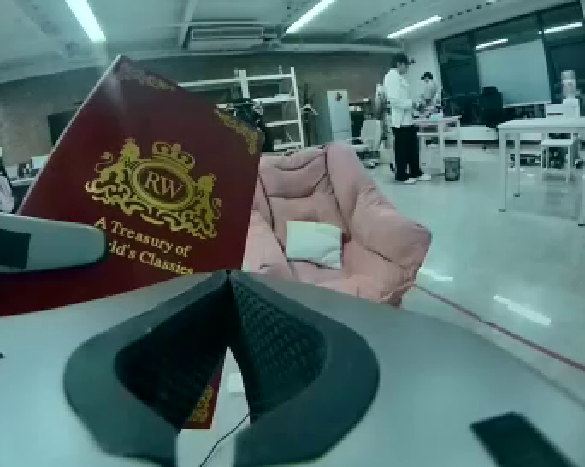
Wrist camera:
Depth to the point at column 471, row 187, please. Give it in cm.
Maybe 284.6 centimetres.
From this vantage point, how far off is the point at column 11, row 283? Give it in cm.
10.2 centimetres.
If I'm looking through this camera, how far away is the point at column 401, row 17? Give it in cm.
About 389.1 centimetres.
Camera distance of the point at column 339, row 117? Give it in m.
Looks like 4.557 metres.
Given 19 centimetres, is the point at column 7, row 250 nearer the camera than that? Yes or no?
Yes.
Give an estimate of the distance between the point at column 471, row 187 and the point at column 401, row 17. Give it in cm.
~372.5 centimetres
